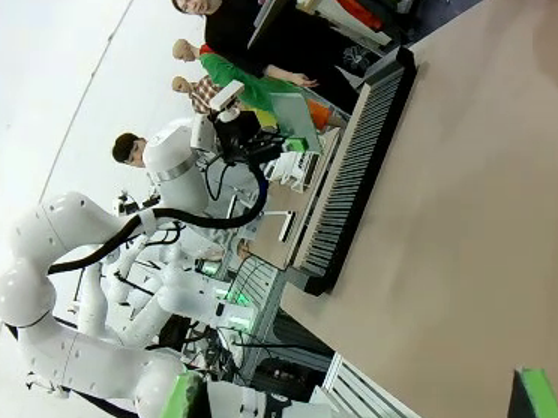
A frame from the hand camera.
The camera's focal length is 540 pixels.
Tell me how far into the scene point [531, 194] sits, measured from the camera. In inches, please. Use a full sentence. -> In camera coordinates, point [531, 194] has a depth of 18.9in.
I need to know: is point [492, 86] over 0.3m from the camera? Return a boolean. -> True
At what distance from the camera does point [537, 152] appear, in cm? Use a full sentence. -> The camera sees point [537, 152] at a depth of 49.3cm.
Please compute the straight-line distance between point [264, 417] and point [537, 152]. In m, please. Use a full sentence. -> The direct distance between point [264, 417] and point [537, 152] works out to 0.738m.
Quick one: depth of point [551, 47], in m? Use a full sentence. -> The camera is separated from point [551, 47] by 0.537m.
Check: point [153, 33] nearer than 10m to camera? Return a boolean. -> True
